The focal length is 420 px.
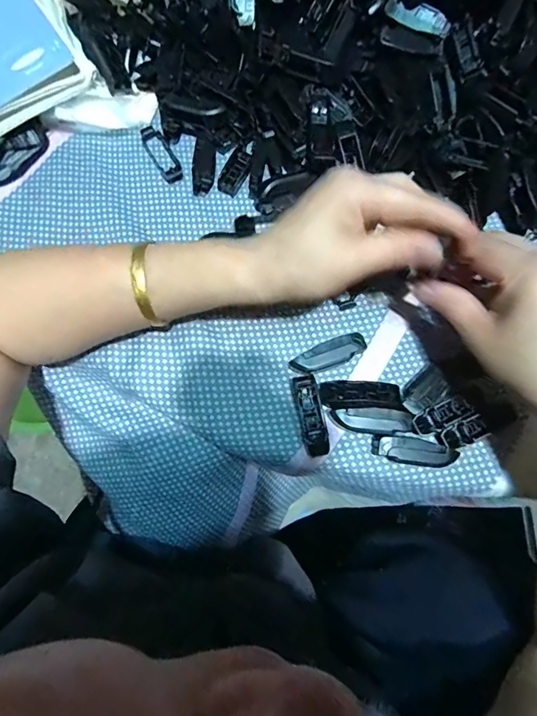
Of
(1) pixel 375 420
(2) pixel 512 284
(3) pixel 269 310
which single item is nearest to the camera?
(2) pixel 512 284

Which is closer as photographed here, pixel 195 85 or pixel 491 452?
pixel 491 452

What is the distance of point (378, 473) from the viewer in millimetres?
295

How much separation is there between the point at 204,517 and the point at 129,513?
0.222 feet

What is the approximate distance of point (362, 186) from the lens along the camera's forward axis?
217mm

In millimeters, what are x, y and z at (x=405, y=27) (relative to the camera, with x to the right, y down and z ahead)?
(100, -244, 309)

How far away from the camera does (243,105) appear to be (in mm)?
340

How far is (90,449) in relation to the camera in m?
0.364

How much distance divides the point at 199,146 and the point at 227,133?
27mm

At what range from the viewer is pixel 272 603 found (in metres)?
0.384

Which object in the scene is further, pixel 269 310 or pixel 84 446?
pixel 84 446

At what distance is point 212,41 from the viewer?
1.084 feet

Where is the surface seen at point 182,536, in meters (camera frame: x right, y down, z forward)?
(-0.080, 0.165, 0.388)

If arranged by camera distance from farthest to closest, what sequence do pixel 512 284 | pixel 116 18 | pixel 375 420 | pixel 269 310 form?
1. pixel 116 18
2. pixel 269 310
3. pixel 375 420
4. pixel 512 284

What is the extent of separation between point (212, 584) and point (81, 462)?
0.166m

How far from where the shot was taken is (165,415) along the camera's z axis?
0.360 metres

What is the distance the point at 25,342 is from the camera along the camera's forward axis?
11.13 inches

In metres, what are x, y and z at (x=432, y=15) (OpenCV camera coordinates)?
(0.119, -0.247, 0.302)

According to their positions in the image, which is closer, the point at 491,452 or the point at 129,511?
the point at 491,452

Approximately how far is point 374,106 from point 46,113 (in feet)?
0.851

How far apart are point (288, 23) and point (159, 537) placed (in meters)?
0.440

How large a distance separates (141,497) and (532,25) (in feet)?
1.564

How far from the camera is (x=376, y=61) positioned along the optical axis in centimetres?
32.0
